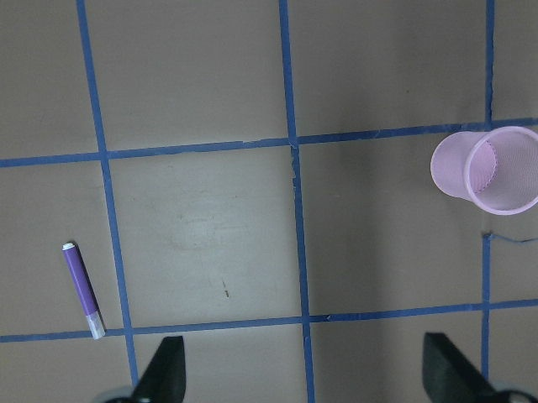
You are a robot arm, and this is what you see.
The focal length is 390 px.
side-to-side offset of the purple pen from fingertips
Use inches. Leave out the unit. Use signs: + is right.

-10.3

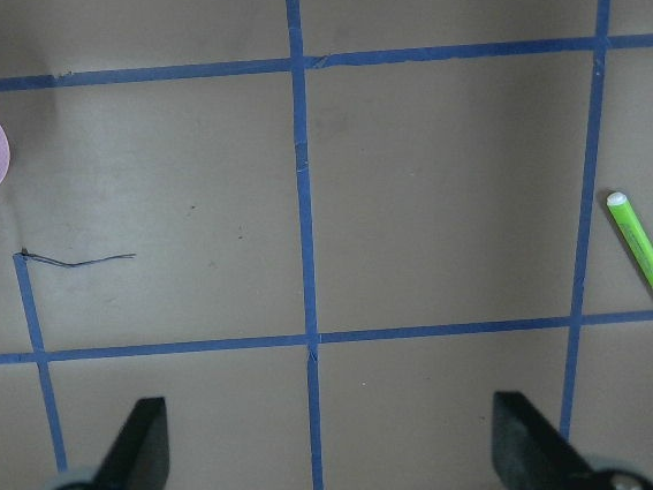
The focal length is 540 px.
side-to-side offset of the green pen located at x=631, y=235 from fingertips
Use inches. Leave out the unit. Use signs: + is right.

10.9

